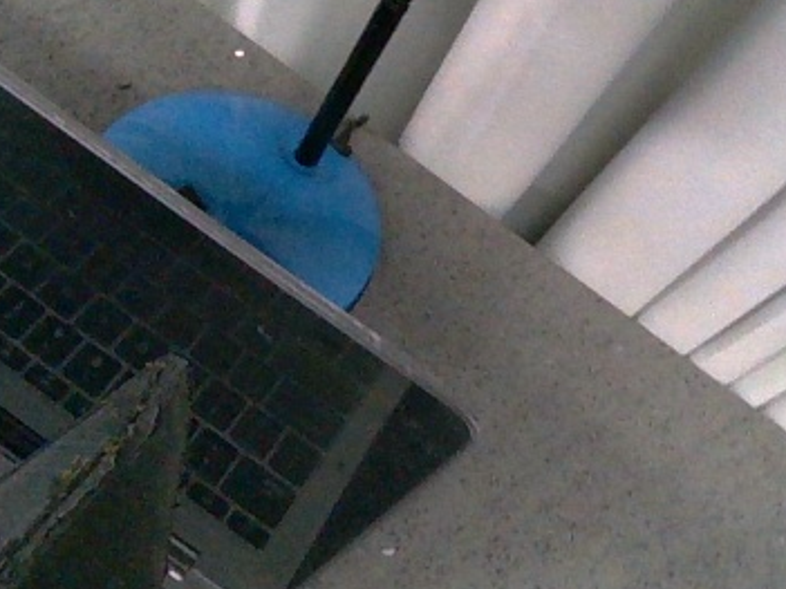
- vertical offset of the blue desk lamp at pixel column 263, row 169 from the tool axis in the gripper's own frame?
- down 13.2 cm
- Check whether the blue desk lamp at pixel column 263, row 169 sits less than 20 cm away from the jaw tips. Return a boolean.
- false
